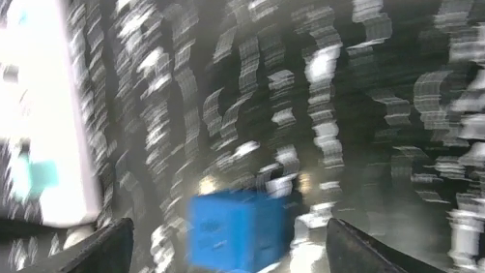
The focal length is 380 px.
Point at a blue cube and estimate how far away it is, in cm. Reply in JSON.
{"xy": [239, 225], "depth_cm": 29.3}
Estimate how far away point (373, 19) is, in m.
0.286
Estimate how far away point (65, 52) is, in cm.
47.7
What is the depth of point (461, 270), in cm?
26.5
